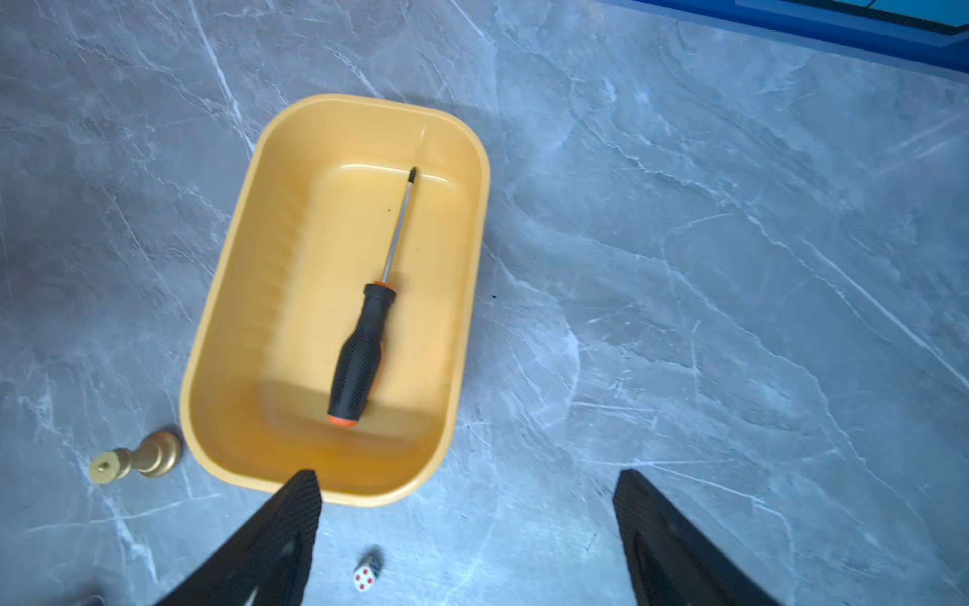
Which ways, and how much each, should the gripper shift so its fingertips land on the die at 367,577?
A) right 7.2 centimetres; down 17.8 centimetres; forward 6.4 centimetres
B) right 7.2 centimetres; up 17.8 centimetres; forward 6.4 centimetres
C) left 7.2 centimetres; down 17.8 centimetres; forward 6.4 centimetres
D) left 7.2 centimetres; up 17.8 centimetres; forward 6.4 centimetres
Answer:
C
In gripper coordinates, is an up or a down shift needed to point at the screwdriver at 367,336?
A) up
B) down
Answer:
B
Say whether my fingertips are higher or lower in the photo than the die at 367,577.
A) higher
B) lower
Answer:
A
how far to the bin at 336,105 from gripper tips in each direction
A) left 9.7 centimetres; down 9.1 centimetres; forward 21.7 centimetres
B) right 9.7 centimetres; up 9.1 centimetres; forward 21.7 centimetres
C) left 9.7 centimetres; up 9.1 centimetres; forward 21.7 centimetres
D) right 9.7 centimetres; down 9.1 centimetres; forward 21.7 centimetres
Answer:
C
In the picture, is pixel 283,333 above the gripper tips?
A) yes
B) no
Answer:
A
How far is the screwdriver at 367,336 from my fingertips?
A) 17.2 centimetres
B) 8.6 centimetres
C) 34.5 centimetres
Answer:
A
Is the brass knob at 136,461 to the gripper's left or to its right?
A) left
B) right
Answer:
A
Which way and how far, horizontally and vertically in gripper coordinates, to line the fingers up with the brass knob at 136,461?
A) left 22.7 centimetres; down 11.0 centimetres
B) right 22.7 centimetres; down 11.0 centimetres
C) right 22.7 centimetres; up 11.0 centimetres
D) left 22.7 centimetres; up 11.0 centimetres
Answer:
A
